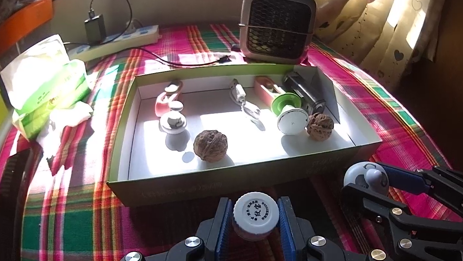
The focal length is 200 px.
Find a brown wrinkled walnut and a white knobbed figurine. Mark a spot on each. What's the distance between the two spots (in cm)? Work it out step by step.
Brown wrinkled walnut: pixel (211, 145), depth ≈ 15.7 cm
White knobbed figurine: pixel (367, 174), depth ≈ 13.7 cm
Offset across the image ≈ 12.3 cm
Depth offset = 15.7 − 13.7 = 2.0 cm
Distance = √(offset across the image² + depth offset²) = √(12.3² + 2.0²) = 12.5 cm
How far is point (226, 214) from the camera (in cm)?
10.2
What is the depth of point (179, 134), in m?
0.190
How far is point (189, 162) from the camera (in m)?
0.170
